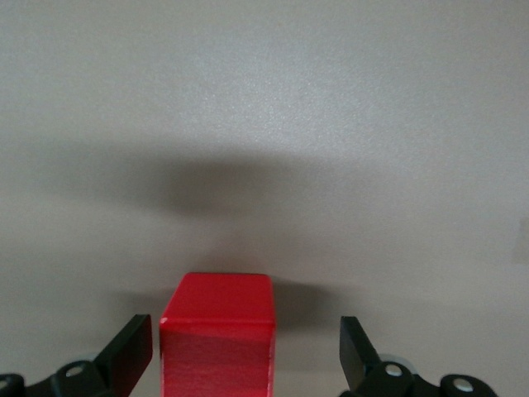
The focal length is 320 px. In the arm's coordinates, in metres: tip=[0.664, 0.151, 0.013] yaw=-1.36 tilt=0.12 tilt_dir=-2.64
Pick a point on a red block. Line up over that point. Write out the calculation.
Red block: at (217, 322)
Going straight down, the gripper lands at: (246, 323)
Offset right in the picture: about -0.012 m
Offset up in the picture: about 0.017 m
Picture right, in the arm's axes = (cos(yaw), sin(yaw)) = (cos(-1.36), sin(-1.36)) = (0.209, -0.978)
Picture up, in the arm's axes = (-sin(yaw), cos(yaw)) = (0.978, 0.209)
Move = offset right * picture right + offset up * picture up = -0.012 * (0.209, -0.978) + 0.017 * (0.978, 0.209) = (0.014, 0.015) m
Goal = tip + move = (0.664, 0.151) + (0.014, 0.015) = (0.678, 0.166) m
Length of the move = sqrt(0.014^2 + 0.015^2) = 0.021 m
Lined up before moving (within 0.02 m)? 0.021 >= 0.02, so no
